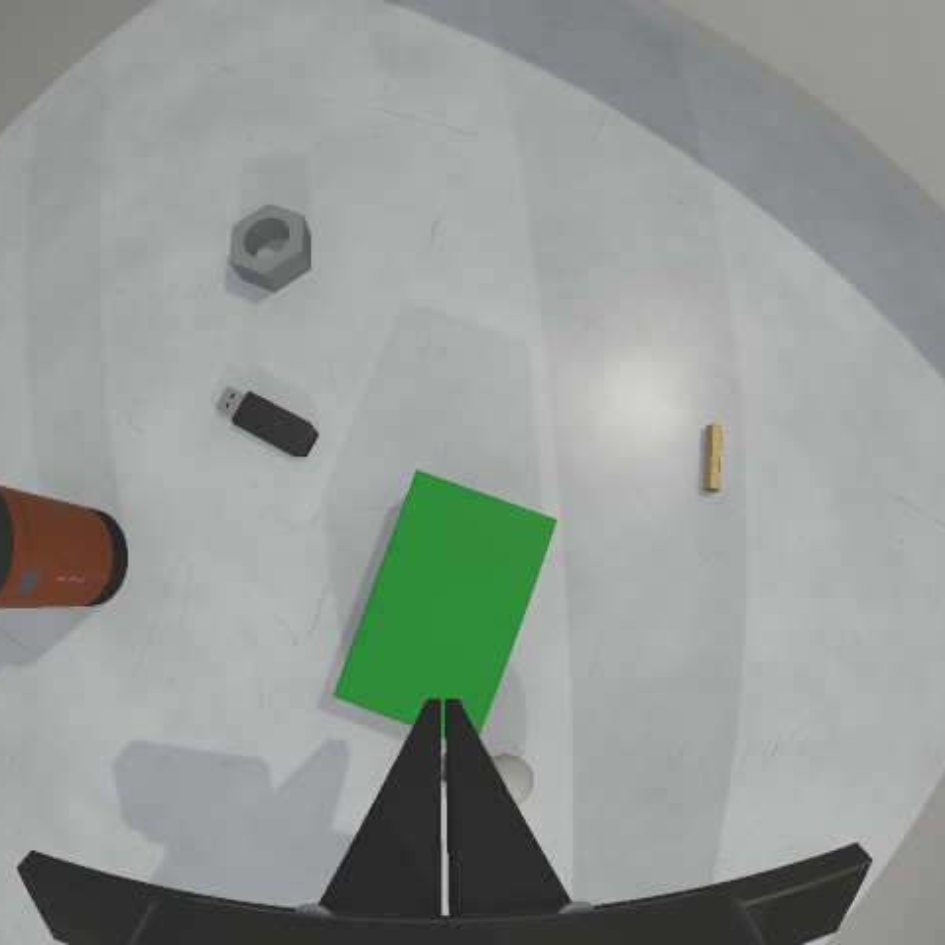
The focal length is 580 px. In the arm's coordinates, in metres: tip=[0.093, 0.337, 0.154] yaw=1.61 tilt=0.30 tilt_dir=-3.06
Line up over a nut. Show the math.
Nut: at (268, 231)
Spot straight below the gripper: (444, 668)
Offset right in the image ≈ -0.093 m
Offset up in the image ≈ 0.213 m
Image right, in the arm's axes = (cos(yaw), sin(yaw)) = (cos(1.61), sin(1.61)) = (-0.039, 0.999)
Image up, in the arm's axes = (-sin(yaw), cos(yaw)) = (-0.999, -0.039)
Move = offset right × image right + offset up × image up = -0.093 × (-0.039, 0.999) + 0.213 × (-0.999, -0.039) = (-0.209, -0.101) m
Goal = tip + move = (0.093, 0.337) + (-0.209, -0.101) = (-0.116, 0.236) m
Distance to move = √((-0.209)² + (-0.101)²) = 0.232 m
Lined up before moving (within 0.02 m)? 0.232 ≥ 0.02, so no
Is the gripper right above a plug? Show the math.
Plug: at (268, 422)
Spot straight below the gripper: (444, 668)
Offset right in the image ≈ -0.082 m
Offset up in the image ≈ 0.107 m
Image right, in the arm's axes = (cos(yaw), sin(yaw)) = (cos(1.61), sin(1.61)) = (-0.039, 0.999)
Image up, in the arm's axes = (-sin(yaw), cos(yaw)) = (-0.999, -0.039)
Move = offset right × image right + offset up × image up = -0.082 × (-0.039, 0.999) + 0.107 × (-0.999, -0.039) = (-0.104, -0.086) m
Goal = tip + move = (0.093, 0.337) + (-0.104, -0.086) = (-0.011, 0.251) m
Distance to move = √((-0.104)² + (-0.086)²) = 0.135 m
Lined up (within 0.02 m)? 0.135 ≥ 0.02, so no
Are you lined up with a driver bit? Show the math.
Driver bit: at (711, 459)
Spot straight below the gripper: (444, 668)
Offset right in the image ≈ 0.129 m
Offset up in the image ≈ 0.088 m
Image right, in the arm's axes = (cos(yaw), sin(yaw)) = (cos(1.61), sin(1.61)) = (-0.039, 0.999)
Image up, in the arm's axes = (-sin(yaw), cos(yaw)) = (-0.999, -0.039)
Move = offset right × image right + offset up × image up = 0.129 × (-0.039, 0.999) + 0.088 × (-0.999, -0.039) = (-0.093, 0.125) m
Goal = tip + move = (0.093, 0.337) + (-0.093, 0.125) = (0.000, 0.462) m
Distance to move = √((-0.093)² + 0.125²) = 0.156 m
Lined up (within 0.02 m)? 0.156 ≥ 0.02, so no
